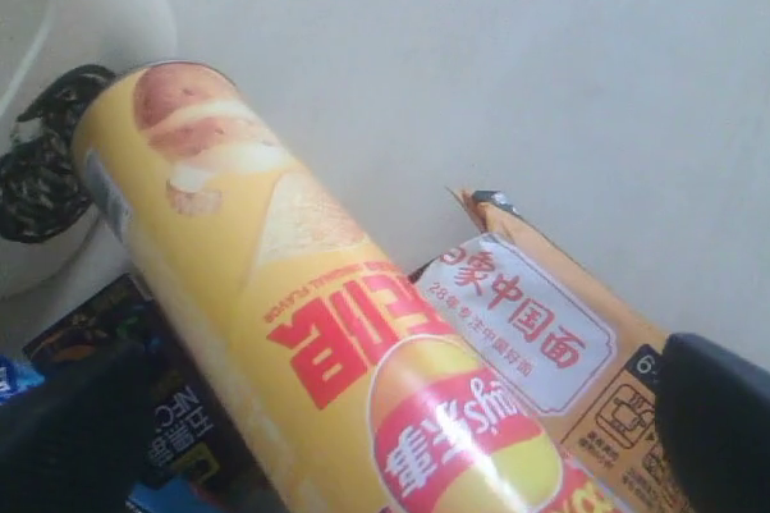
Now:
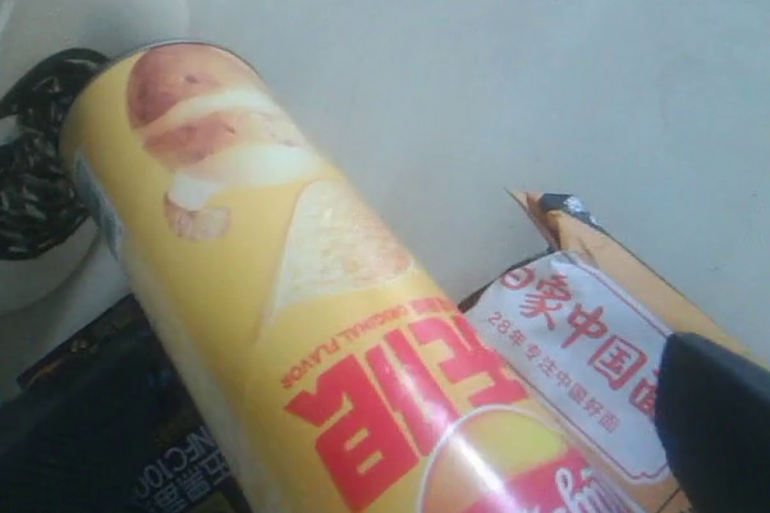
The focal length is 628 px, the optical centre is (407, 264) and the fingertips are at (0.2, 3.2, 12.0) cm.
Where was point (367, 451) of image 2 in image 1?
[330, 365]
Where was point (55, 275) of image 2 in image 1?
[55, 261]
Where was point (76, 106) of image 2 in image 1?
[88, 113]
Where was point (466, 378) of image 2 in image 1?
[406, 315]
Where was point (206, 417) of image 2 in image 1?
[198, 356]
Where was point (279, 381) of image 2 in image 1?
[262, 318]
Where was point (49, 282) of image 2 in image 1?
[50, 267]
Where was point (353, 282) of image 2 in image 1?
[320, 246]
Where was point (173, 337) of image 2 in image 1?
[173, 292]
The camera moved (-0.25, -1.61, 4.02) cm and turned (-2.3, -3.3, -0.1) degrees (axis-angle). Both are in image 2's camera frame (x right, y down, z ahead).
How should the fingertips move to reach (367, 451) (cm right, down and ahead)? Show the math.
Match in image 1: (330, 365)
Lens distortion: small
Corrected for the turn = (330, 365) rotated by (2.3, 3.3, 0.1) degrees = (367, 339)
Shift in y = 339 - 451 = -112 px
Pixels from centre = 339 - 264 = 75 px
Depth = (focal length × move down - pixels from centre × move ahead) / shift = (628 × (-1.61) - 75 × 4.02) / (-112) = (-1011.08 - 301.5) / (-112) = -1312.58 / (-112) = 11.7 cm
Right of the camera = (x - centre x) × depth / focal length = (367 - 407) × 11.7 / 628 = -0.7 cm
Down from the camera = (y - centre y) × depth / focal length = (451 - 264) × 11.7 / 628 = 3.5 cm
Offset = (right, down, depth) - fingertips = (-0.7, 3.5, 11.7) - (0.2, 3.2, 12.0) = (-0.9, 0.3, -0.3) cm
Between the fingers? yes
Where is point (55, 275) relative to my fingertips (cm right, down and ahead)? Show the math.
Match in image 1: (55, 261)
Lens distortion: small
Corrected for the turn = (55, 261) rotated by (2.3, 3.3, 0.1) degrees = (101, 236)
Shift in x = 101 - 55 = 46 px
Pixels from centre = 101 - 407 = -306 px
Depth = (focal length × move right - pixels from centre × move ahead) / shift = (628 × (-0.25) - (-306) × 4.02) / 46 = (-157 - (-1230.12)) / 46 = 1073.12 / 46 = 23.3 cm
Right of the camera ≈ -12.9 cm
Down from the camera ≈ 0.4 cm
Offset = (right, down, depth) - fingertips = (-12.9, 0.4, 23.3) - (0.2, 3.2, 12.0) = (-13.1, -2.8, 11.3) cm
Between the fingers? no
